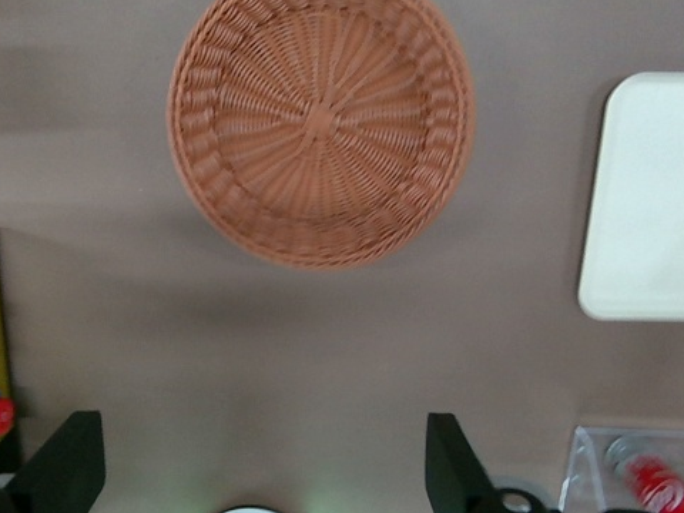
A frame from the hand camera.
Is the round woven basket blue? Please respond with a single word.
No
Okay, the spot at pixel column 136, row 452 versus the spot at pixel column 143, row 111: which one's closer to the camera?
The spot at pixel column 143, row 111
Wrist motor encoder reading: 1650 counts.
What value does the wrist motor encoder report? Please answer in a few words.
1650 counts
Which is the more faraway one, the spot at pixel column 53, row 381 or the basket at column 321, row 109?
The spot at pixel column 53, row 381
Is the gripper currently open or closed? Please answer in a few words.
The gripper is open.
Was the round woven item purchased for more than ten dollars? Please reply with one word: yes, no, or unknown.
Unknown
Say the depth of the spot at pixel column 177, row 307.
637 mm
